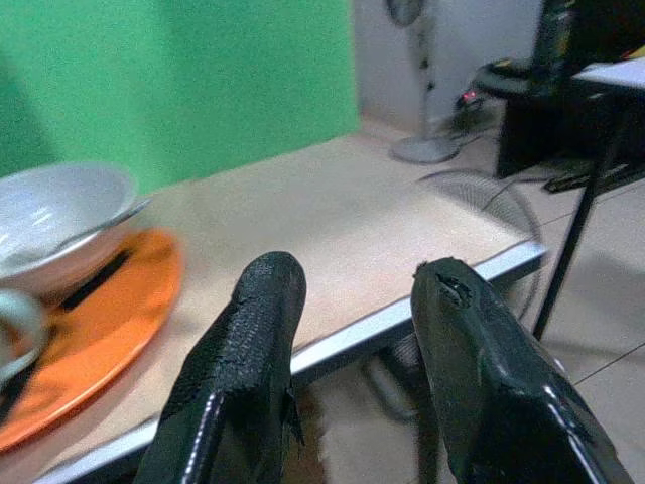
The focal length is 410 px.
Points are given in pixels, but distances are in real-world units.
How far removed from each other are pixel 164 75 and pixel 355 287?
0.333 metres

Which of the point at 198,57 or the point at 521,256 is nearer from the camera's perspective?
the point at 521,256

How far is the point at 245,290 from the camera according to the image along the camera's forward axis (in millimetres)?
78

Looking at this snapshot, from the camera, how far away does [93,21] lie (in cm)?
41.1

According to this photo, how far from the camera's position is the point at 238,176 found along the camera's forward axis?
54.0cm

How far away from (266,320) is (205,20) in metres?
0.483

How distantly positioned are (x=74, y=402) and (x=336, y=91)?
0.475 meters

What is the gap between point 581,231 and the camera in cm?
89.0

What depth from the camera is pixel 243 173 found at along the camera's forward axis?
54.7 cm

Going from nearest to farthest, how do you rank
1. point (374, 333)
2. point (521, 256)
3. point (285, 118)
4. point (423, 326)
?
point (423, 326) → point (374, 333) → point (521, 256) → point (285, 118)

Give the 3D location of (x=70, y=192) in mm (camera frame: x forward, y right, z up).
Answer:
(378, -235, 46)

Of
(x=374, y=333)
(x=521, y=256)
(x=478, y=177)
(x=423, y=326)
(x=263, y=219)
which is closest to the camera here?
(x=423, y=326)

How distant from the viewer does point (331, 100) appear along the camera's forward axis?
1.879 ft

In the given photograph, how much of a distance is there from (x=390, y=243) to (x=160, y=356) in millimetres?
211

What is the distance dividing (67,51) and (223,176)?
0.210 meters

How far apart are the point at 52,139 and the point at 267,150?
0.815 ft

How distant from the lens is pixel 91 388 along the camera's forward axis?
0.253m

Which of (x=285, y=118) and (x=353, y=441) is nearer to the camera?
(x=285, y=118)

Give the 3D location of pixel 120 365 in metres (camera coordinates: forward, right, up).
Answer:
(0.267, -0.133, -0.080)

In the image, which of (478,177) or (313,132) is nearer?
(313,132)

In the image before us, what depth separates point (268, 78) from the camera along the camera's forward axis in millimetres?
521

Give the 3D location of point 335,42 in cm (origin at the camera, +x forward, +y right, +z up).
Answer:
(53.7, 1.2, 26.1)

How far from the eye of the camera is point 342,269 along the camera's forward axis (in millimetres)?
352
